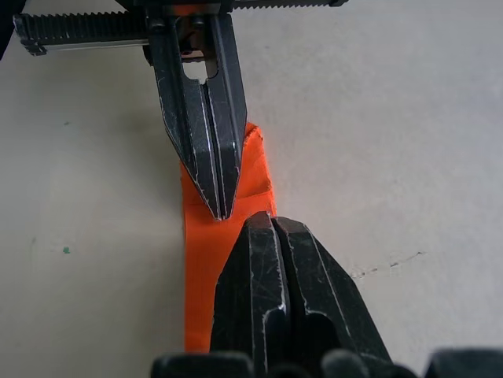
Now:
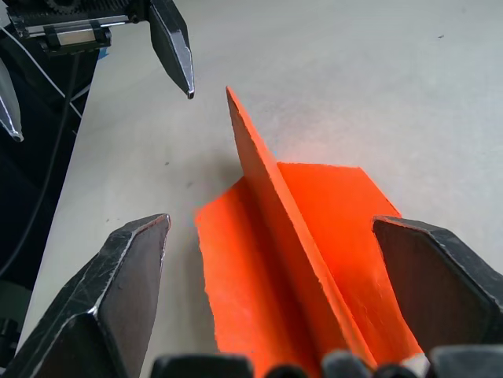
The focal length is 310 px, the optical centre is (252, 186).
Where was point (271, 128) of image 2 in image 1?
[290, 75]
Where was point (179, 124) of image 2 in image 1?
hidden
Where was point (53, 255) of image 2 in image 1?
out of view
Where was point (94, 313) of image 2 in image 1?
on the gripper
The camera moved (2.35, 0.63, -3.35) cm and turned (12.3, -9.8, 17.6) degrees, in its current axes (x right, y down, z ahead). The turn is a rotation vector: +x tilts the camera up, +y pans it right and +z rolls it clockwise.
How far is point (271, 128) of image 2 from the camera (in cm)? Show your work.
Match in image 1: (290, 75)
Lens distortion: small
With the camera's turn undone = (290, 75) rotated by (-12.3, 9.8, -17.6) degrees = (316, 129)
Parallax in x = 316 - 271 = 45 px
Pixels from centre = 316 - 252 = 64 px
Depth = (focal length * move right - pixels from centre * move ahead) / parallax = (310 * 2.35 - 64 * (-3.35)) / 45 = (728.5 - (-214.4)) / 45 = 942.9 / 45 = 21.0 cm
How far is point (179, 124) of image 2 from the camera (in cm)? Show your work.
Match in image 1: hidden, so can't triangulate
Depth ~ 25.7 cm
